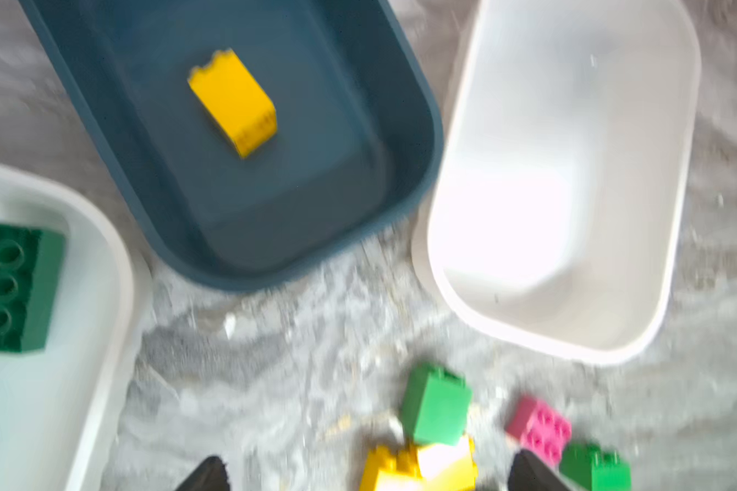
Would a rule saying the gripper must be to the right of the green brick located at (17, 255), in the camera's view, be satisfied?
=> yes
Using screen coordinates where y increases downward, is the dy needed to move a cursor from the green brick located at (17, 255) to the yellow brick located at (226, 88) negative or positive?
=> negative
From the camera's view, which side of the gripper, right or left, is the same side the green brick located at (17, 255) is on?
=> left
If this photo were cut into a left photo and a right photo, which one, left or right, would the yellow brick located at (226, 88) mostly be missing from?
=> right
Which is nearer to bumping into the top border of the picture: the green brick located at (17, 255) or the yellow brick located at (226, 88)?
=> the yellow brick
